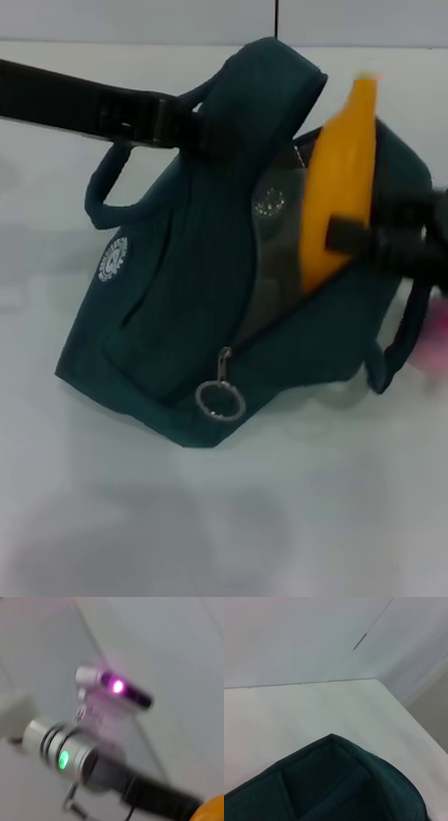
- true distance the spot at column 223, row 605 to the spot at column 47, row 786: 0.87m.
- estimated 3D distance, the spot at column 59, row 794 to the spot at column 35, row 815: 0.10m.
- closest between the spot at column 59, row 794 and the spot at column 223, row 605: The spot at column 223, row 605.
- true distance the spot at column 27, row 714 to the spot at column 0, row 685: 0.88m.
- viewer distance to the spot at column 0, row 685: 1.26m.
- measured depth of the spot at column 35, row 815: 1.22m.
